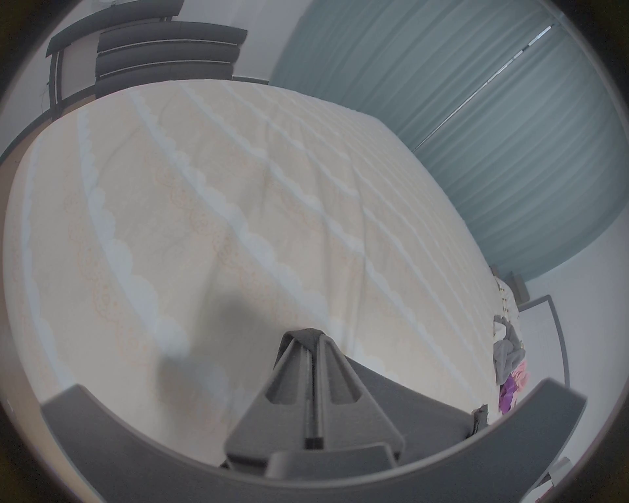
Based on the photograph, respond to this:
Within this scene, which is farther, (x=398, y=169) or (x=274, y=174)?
(x=398, y=169)

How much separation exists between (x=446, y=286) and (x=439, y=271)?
3.1cm

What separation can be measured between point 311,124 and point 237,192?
0.26 meters

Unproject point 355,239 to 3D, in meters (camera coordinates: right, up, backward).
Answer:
(0.045, 0.014, -0.180)

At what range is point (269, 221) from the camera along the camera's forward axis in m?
0.13

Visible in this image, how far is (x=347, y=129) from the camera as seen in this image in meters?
0.38

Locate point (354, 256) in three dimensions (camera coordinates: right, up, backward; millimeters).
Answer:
(41, -5, -167)

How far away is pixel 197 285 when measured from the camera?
0.09 meters

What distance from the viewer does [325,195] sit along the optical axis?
0.19 m

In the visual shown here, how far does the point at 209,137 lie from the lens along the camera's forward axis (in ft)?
0.47

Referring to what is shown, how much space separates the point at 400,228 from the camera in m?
0.25

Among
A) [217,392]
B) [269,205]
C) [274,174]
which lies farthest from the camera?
[274,174]

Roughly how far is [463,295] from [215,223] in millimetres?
477

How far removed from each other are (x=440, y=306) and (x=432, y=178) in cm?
93.9

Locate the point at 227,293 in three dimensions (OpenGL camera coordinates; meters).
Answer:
(-0.052, -0.025, -0.095)

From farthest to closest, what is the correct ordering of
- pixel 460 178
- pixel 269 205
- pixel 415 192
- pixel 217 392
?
pixel 460 178 → pixel 415 192 → pixel 269 205 → pixel 217 392

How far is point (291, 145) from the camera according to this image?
0.676 ft

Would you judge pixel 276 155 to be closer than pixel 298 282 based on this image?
No

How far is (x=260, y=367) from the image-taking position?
0.09 m

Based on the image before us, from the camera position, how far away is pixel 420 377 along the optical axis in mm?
143

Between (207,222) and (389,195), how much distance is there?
0.30 meters

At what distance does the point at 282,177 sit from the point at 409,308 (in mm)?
207

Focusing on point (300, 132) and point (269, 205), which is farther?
point (300, 132)
